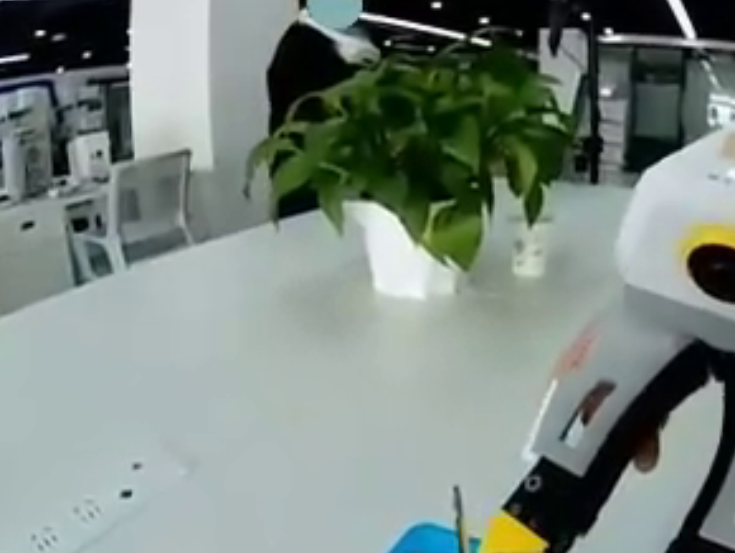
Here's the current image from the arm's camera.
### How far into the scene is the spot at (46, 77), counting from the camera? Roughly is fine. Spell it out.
four thousand seven hundred sixteen millimetres

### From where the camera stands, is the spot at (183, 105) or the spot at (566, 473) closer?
the spot at (566, 473)

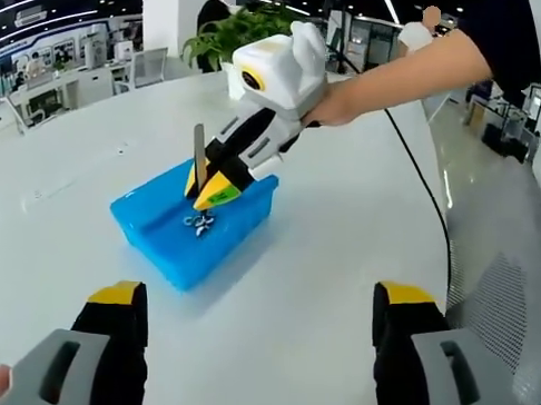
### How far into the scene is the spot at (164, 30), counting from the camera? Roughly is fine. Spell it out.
two thousand two hundred ninety-seven millimetres

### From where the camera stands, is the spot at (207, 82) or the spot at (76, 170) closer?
the spot at (76, 170)

